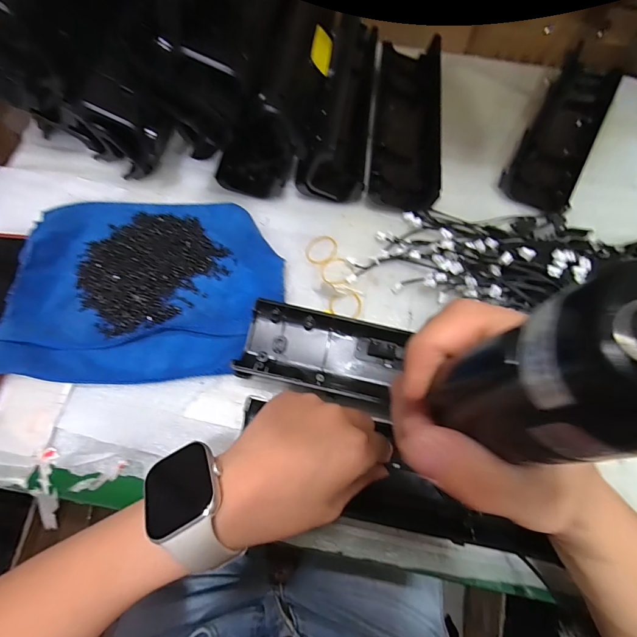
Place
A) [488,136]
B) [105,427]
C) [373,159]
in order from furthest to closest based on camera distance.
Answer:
1. [488,136]
2. [373,159]
3. [105,427]

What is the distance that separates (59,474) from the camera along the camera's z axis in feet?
0.938

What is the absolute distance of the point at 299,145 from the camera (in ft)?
1.108

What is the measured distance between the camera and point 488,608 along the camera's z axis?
0.764m

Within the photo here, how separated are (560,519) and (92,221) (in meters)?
0.416

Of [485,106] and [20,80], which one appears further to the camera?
[485,106]

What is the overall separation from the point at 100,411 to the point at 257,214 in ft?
0.744

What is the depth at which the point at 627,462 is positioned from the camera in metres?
0.296

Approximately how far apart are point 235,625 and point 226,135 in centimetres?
45.3

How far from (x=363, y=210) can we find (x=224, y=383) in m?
0.220

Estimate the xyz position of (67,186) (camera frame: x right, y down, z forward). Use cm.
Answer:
(-26.2, -13.8, 38.2)

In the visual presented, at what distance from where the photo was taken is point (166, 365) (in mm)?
311

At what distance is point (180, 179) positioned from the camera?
39.1 centimetres

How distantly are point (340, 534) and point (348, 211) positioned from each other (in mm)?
292

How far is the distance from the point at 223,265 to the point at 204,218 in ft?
0.179

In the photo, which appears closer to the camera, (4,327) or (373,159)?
(4,327)

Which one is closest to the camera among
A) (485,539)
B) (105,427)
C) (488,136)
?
(485,539)

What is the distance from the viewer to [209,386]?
0.308 metres

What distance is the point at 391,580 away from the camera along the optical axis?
1.434 ft

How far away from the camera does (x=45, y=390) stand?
0.297 m

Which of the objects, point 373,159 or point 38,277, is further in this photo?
point 373,159

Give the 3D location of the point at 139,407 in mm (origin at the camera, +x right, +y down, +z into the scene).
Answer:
(-146, 73, 299)

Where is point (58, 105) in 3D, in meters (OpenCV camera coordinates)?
(-0.250, -0.205, 0.351)
